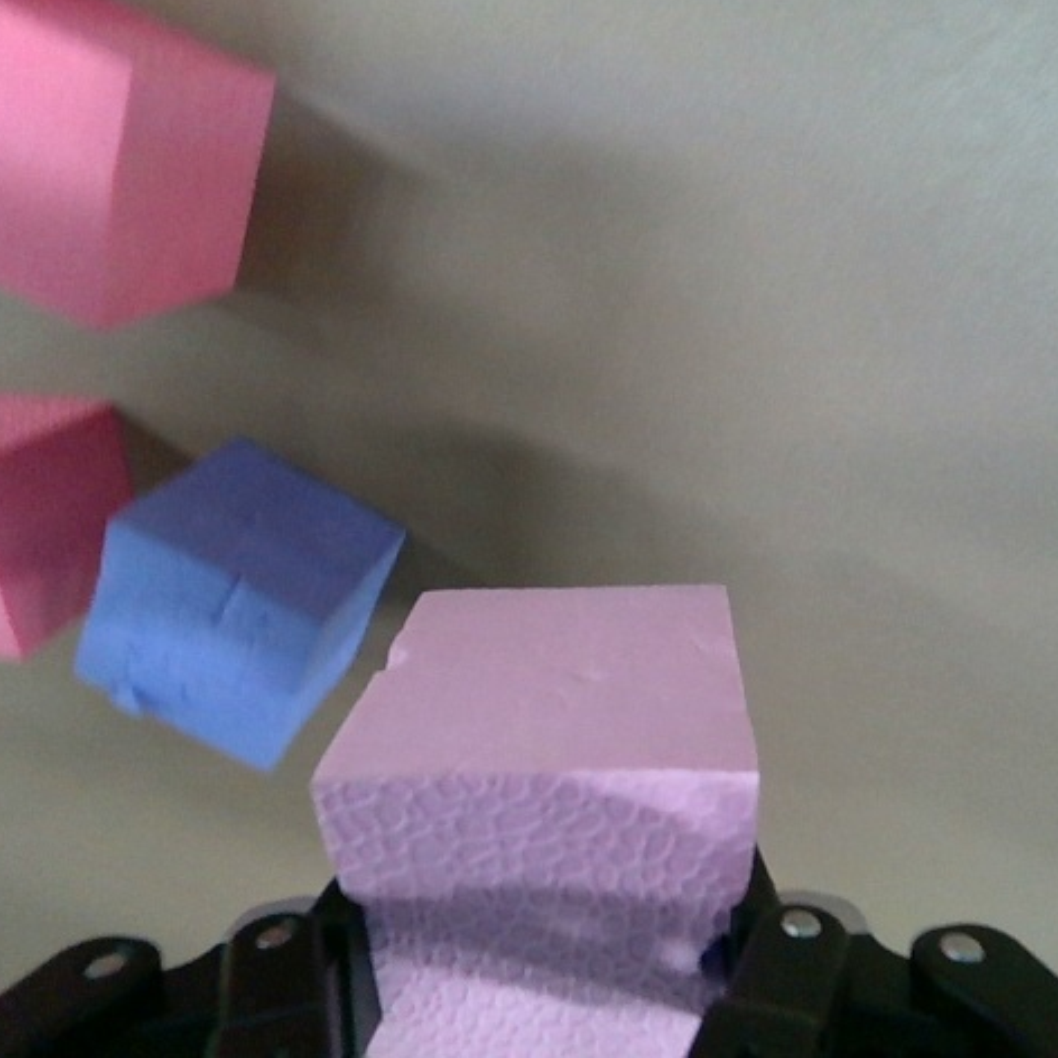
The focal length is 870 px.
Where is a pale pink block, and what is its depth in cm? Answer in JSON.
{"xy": [536, 790], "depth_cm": 11.0}
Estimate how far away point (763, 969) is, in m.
0.10
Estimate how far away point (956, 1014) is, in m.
0.10
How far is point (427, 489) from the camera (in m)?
0.27
